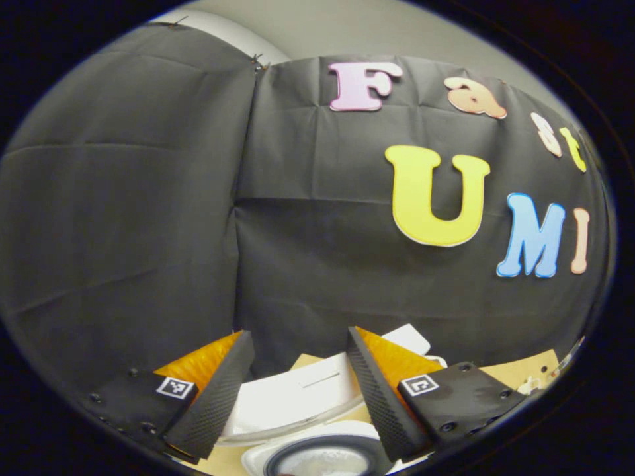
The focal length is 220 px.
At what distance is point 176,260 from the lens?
540 millimetres

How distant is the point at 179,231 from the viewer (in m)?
0.545

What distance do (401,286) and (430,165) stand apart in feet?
1.428

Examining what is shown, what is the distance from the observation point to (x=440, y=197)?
558 mm

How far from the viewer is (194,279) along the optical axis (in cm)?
60.6

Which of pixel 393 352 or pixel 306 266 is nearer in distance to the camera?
pixel 393 352

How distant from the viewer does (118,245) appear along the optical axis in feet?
1.178

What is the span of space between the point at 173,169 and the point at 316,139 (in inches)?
19.41

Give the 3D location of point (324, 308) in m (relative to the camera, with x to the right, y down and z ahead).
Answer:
(0.027, 0.269, 0.678)

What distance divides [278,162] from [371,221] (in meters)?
0.407

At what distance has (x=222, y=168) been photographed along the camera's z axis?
2.213 ft

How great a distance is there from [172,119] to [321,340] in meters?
1.001

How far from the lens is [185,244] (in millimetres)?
571

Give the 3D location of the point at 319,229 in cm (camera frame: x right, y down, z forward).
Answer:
(0.8, -3.2, 67.5)

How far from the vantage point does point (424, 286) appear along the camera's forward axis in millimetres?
593

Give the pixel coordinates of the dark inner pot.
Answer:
(325,459)

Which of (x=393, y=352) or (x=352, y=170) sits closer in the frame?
(x=393, y=352)
